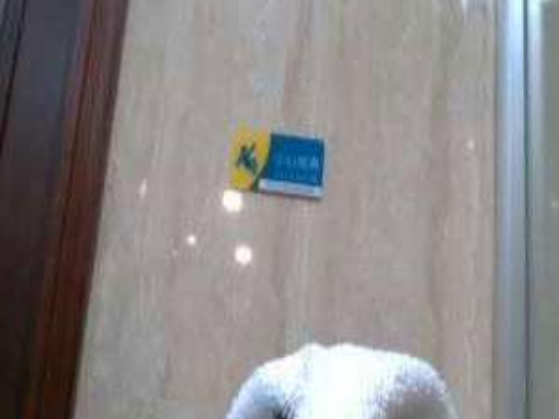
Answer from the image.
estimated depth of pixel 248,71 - 81.5 centimeters
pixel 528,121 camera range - 78.1 centimeters
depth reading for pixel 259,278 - 75.7 centimeters
